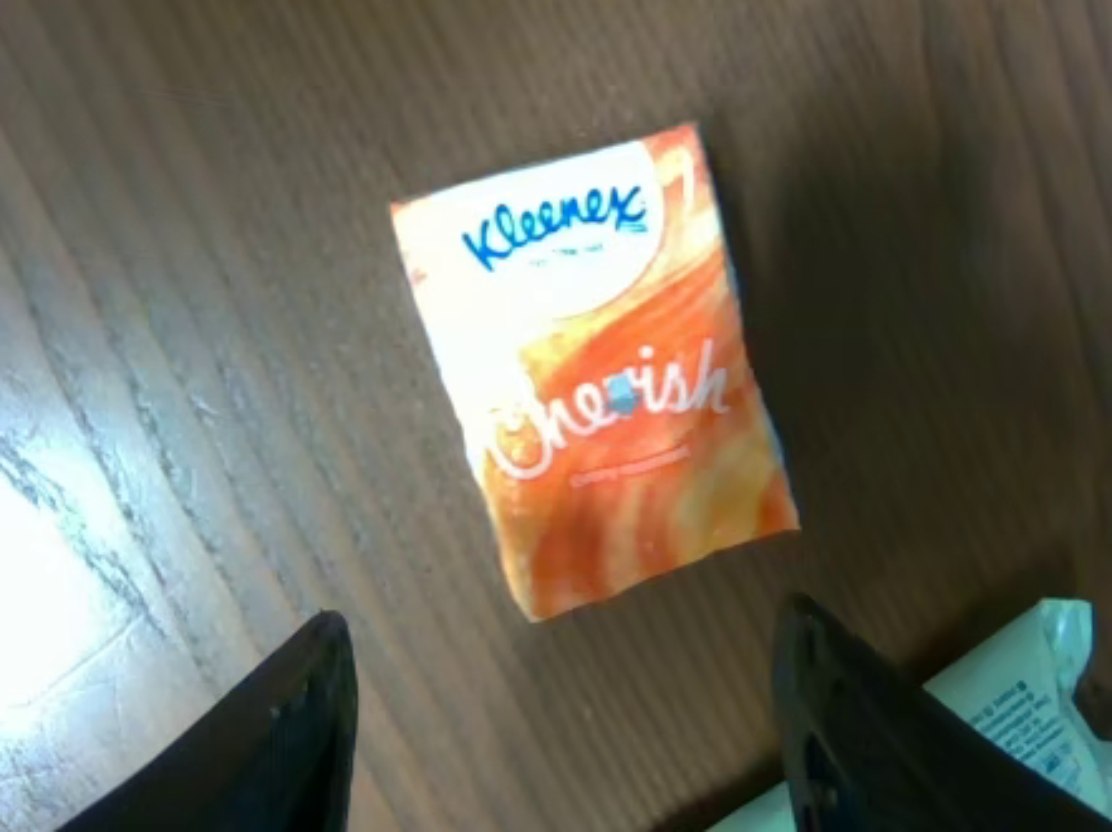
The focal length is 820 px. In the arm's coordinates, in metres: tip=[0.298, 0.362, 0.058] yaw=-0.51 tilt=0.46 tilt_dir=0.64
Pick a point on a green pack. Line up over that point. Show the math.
Green pack: at (1007, 707)
Going straight down, the gripper lands at: (478, 551)
Offset right in the picture ≈ 0.102 m
Offset up in the picture ≈ -0.031 m
Picture right, in the arm's axes = (cos(yaw), sin(yaw)) = (cos(-0.51), sin(-0.51)) = (0.873, -0.488)
Picture up, in the arm's axes = (-sin(yaw), cos(yaw)) = (0.488, 0.873)
Move = offset right · picture right + offset up · picture up = 0.102 · (0.873, -0.488) + (-0.031) · (0.488, 0.873) = (0.074, -0.077) m
Target = tip + move = (0.298, 0.362) + (0.074, -0.077) = (0.372, 0.285) m
Distance to move = √(0.074² + (-0.077)²) = 0.107 m
Lined up before moving (within 0.02 m)? 0.107 ≥ 0.02, so no
